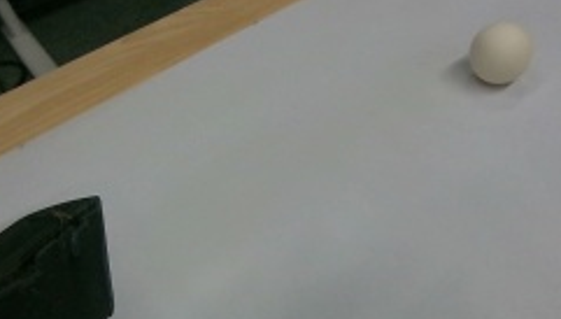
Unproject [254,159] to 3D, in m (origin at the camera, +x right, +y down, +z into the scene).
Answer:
(-0.015, 0.001, 0.320)

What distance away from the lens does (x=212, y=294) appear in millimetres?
257

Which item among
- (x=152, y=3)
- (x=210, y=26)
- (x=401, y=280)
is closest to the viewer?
(x=401, y=280)

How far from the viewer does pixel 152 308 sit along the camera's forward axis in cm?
25.5

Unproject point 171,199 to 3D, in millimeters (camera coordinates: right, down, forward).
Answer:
(-64, 24, 303)

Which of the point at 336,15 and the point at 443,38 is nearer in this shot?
the point at 443,38

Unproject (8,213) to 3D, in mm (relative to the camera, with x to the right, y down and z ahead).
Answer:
(-163, 33, 310)

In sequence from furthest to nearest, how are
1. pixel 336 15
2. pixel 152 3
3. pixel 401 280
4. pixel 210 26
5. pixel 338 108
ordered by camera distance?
pixel 152 3, pixel 210 26, pixel 336 15, pixel 338 108, pixel 401 280

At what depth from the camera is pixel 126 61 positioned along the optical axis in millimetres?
442

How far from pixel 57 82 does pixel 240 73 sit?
0.163 metres

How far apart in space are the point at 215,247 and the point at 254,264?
25 mm

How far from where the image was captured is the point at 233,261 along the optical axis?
269mm

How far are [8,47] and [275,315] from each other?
66.16 inches

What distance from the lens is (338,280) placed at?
25.5cm

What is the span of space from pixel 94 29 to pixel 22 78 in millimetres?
274

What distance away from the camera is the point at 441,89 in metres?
0.347

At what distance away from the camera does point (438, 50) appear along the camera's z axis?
1.241 feet

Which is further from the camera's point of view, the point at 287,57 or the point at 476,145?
the point at 287,57

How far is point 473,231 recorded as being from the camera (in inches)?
10.48

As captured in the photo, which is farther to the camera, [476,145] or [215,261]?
[476,145]

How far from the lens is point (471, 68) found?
1.178 ft

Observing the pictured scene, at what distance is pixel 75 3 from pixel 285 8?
1557 millimetres

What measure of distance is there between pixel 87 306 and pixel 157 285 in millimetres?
194
